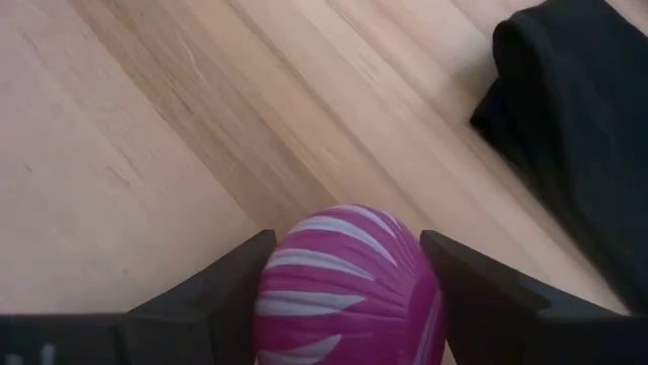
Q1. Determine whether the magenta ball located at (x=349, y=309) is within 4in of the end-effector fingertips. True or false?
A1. true

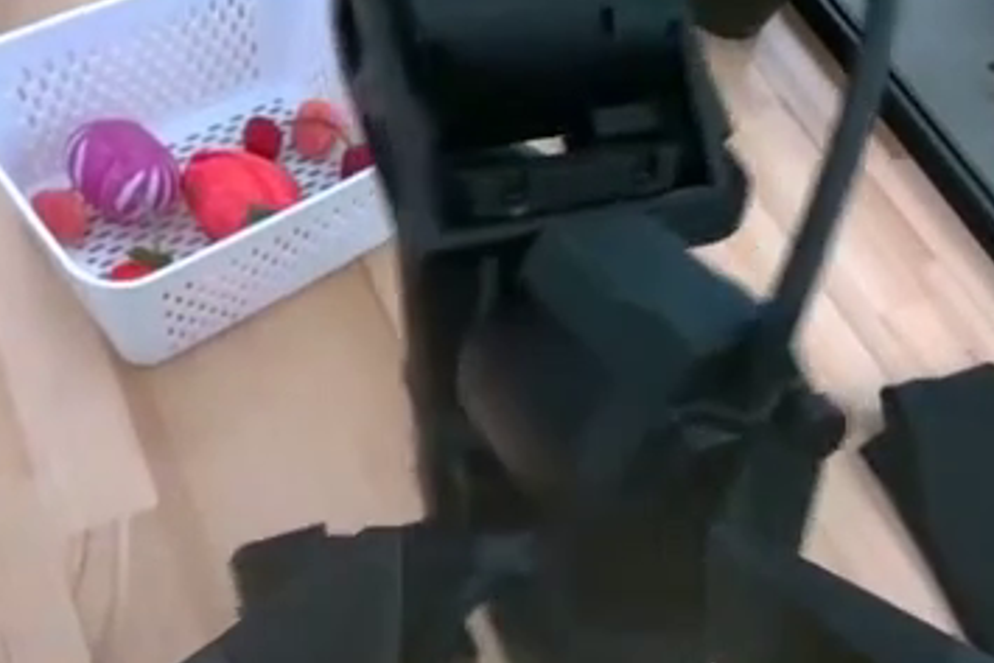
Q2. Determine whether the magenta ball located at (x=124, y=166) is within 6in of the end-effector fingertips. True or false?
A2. false

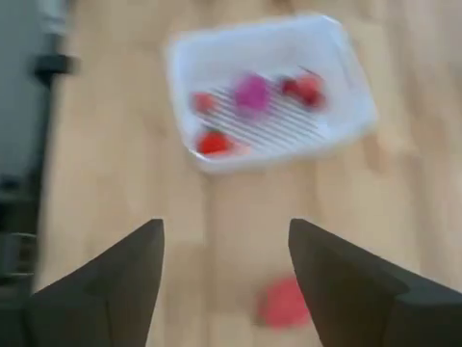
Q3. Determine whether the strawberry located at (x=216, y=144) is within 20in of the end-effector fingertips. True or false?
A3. true

